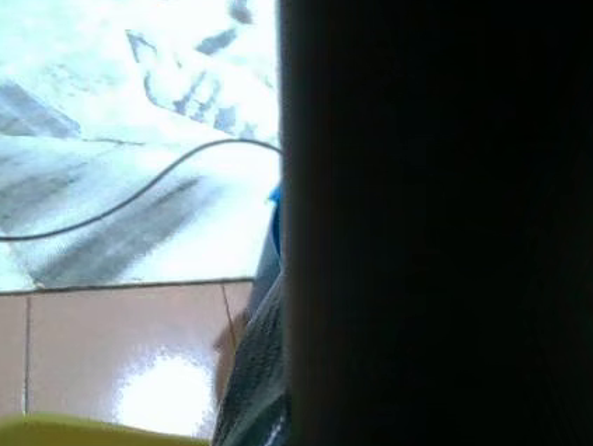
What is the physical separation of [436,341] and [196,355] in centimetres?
86.9

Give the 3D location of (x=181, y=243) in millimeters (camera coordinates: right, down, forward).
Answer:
(-198, 33, 1009)

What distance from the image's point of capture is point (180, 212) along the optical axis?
1.047 m

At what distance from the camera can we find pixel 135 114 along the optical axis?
3.815ft

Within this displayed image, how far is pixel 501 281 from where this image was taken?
0.195 ft

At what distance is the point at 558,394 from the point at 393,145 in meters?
0.035

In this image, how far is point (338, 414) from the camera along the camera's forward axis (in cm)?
7.3

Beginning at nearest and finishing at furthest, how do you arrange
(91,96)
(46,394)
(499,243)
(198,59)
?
1. (499,243)
2. (46,394)
3. (91,96)
4. (198,59)

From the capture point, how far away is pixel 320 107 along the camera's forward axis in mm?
60

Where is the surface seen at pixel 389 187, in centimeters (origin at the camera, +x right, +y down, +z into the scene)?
(1.0, -0.4, 6.0)

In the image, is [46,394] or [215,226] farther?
[215,226]

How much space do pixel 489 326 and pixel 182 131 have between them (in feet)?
3.804

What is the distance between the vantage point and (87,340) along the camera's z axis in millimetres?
866

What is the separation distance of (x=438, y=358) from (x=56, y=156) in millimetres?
1082

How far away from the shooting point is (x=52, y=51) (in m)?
1.203

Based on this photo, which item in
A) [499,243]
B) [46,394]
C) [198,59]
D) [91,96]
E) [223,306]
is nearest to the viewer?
[499,243]

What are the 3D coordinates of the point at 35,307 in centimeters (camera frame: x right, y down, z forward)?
(-38.1, 12.2, 87.4)

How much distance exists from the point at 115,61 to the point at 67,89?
0.458 feet

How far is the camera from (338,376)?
7.1cm

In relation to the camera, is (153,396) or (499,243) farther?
(153,396)

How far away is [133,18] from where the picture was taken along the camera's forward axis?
1353mm

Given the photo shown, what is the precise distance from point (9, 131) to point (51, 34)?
1.003 ft
